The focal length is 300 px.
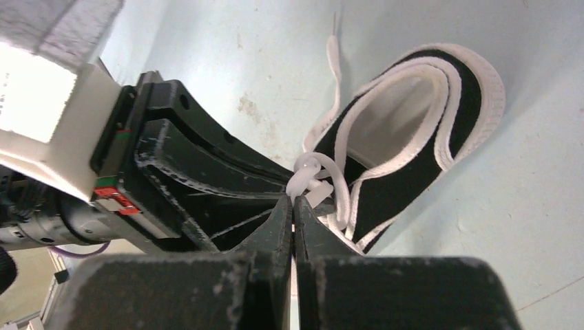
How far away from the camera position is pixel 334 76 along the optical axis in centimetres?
25.5

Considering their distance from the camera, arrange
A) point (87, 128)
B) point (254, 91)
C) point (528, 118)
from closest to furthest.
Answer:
point (87, 128)
point (528, 118)
point (254, 91)

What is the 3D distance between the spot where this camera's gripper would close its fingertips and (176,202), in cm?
5.5

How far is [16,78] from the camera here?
7.9 centimetres

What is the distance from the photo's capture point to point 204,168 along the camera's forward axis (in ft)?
0.457

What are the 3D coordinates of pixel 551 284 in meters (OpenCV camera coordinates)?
(0.167, 0.078, 0.191)

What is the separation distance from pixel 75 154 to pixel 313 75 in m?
0.202

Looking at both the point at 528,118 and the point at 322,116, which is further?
the point at 322,116

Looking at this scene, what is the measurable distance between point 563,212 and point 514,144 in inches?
1.96

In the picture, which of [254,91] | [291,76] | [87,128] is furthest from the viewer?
[254,91]

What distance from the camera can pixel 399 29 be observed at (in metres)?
0.221

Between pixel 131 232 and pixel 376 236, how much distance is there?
0.482 ft

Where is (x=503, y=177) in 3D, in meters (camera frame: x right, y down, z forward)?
(0.140, 0.008, 0.197)

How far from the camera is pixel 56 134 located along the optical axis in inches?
3.88

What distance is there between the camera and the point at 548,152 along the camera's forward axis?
182 mm

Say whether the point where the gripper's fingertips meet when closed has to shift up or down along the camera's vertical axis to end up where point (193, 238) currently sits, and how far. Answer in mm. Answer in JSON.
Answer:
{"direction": "down", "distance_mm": 24}

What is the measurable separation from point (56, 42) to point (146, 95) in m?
0.059

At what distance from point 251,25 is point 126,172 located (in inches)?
9.32

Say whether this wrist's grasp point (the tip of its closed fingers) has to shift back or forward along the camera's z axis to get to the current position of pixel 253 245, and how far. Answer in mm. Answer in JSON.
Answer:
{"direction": "back", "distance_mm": 64}

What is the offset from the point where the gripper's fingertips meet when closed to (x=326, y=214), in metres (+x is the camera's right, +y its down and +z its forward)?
(0.022, 0.015, 0.050)

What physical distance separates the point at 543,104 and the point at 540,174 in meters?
0.044

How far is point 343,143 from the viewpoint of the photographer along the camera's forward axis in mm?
186

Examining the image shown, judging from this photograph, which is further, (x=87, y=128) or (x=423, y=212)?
(x=423, y=212)

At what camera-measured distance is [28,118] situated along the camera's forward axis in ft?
0.289

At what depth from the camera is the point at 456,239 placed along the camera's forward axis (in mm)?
219

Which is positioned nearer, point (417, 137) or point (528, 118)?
point (417, 137)

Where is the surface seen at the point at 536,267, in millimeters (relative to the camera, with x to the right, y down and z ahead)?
(160, 67, 194)
